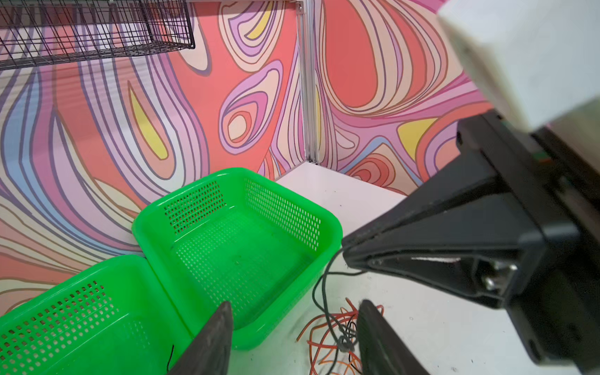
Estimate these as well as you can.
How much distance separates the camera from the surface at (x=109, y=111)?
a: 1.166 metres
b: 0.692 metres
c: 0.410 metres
c
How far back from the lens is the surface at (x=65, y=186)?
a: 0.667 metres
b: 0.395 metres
b
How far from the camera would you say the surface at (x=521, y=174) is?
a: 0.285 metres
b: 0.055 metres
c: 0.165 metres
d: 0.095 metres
d
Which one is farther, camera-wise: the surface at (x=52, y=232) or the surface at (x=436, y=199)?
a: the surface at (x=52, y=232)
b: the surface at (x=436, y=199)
a
